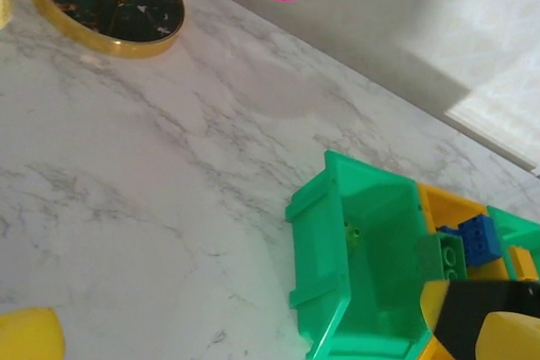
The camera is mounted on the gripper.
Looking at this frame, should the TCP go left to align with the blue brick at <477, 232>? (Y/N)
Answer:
N
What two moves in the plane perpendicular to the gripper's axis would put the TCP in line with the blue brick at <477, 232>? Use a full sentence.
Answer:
The sideways and vertical offset from the gripper's axis to the blue brick at <477, 232> is 218 millimeters to the right and 169 millimeters down.
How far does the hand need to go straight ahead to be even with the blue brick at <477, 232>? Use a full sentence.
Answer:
Along where the gripper points, the separation between its tips and the blue brick at <477, 232> is 300 millimeters.
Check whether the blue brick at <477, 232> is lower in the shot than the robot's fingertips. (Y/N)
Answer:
N.
